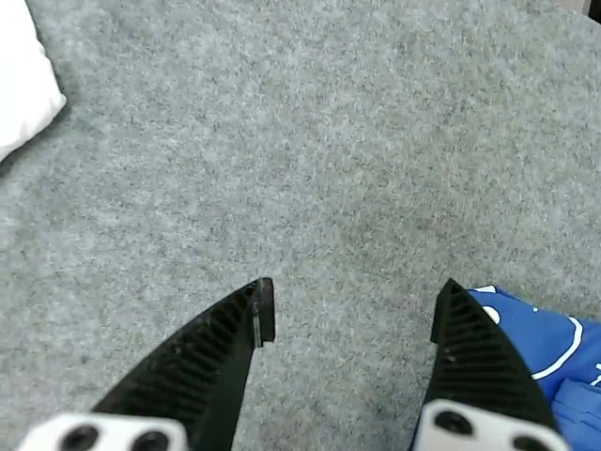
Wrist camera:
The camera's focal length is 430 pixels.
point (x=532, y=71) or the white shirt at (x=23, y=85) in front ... The white shirt at (x=23, y=85)
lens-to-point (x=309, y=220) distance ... 22cm
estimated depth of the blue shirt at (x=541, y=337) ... 21cm
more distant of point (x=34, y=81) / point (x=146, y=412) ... Point (x=34, y=81)
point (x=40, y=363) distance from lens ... 20cm
